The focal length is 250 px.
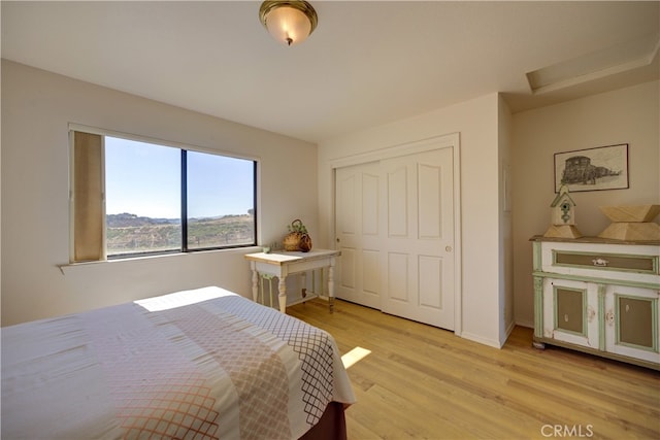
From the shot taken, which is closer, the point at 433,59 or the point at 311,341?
the point at 311,341

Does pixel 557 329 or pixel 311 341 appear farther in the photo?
pixel 557 329

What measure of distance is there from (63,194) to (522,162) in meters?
4.46

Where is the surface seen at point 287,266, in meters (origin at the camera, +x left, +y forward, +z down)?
(0.47, 2.77, 0.50)

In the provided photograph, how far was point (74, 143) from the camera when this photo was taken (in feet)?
6.91

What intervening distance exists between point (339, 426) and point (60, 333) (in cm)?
151

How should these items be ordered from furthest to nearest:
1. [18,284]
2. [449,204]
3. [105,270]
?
1. [449,204]
2. [105,270]
3. [18,284]

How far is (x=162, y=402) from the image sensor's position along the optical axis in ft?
2.75

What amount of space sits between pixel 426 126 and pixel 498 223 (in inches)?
50.9

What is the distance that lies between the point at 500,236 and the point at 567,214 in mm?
626

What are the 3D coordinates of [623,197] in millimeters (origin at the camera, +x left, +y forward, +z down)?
(-2766, 2398, -214)

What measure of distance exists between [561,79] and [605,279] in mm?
1809

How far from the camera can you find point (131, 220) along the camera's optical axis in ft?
7.92

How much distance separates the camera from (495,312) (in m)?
2.43

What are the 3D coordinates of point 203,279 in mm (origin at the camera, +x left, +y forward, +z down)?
(1393, 2805, 659)

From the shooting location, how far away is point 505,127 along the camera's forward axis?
8.80 ft

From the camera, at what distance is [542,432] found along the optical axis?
1.47 meters

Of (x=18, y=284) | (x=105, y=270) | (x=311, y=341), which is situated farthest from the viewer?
(x=105, y=270)

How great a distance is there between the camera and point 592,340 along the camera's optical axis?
2.15 meters

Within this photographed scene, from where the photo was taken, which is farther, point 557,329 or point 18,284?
point 557,329

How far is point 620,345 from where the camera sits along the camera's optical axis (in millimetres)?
2055

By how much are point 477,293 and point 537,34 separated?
2147 mm

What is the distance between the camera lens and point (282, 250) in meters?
3.39
